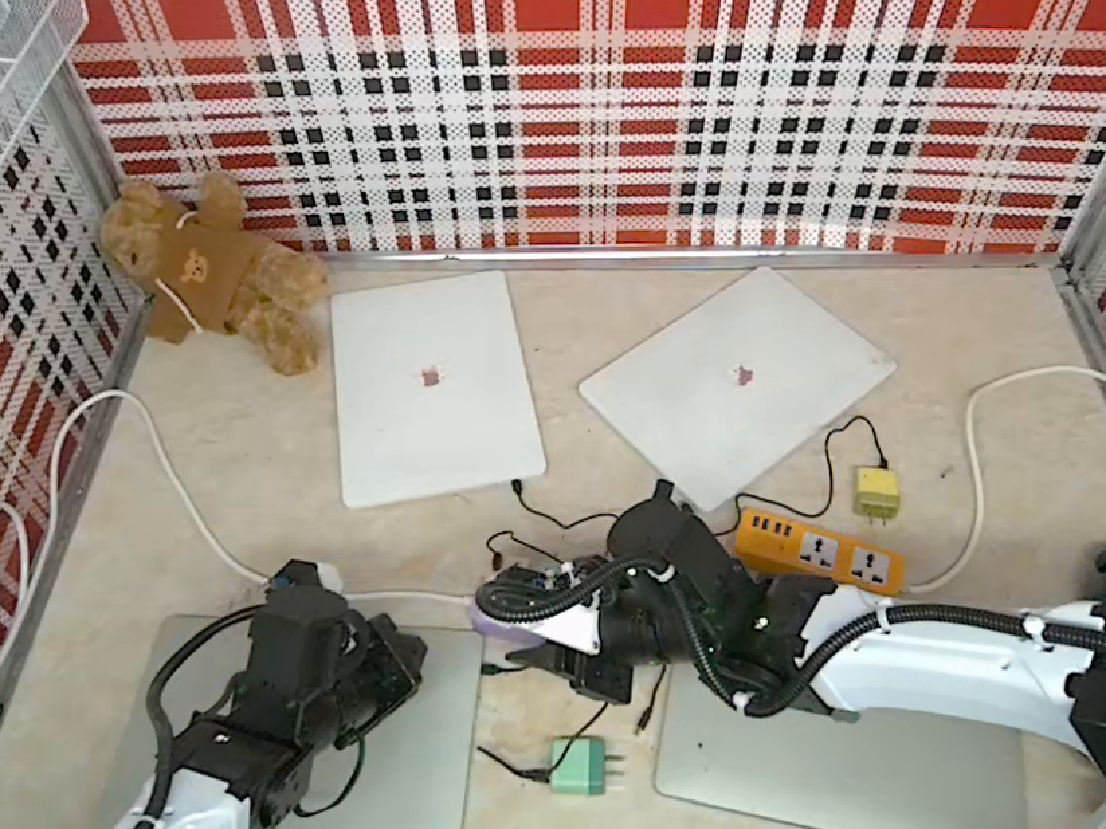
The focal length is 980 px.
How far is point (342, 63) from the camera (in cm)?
106.6
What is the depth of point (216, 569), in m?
0.968
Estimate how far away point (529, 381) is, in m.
1.103
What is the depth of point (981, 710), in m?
0.527
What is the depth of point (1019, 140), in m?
1.151
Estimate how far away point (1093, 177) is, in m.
1.182
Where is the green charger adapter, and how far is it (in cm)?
(585, 763), 82.7 cm
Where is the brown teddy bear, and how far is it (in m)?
(200, 266), 1.117 m
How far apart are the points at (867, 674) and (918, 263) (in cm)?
81.4
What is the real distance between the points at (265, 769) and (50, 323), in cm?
65.4
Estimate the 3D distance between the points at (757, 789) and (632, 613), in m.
0.522
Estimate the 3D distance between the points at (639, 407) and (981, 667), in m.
0.616
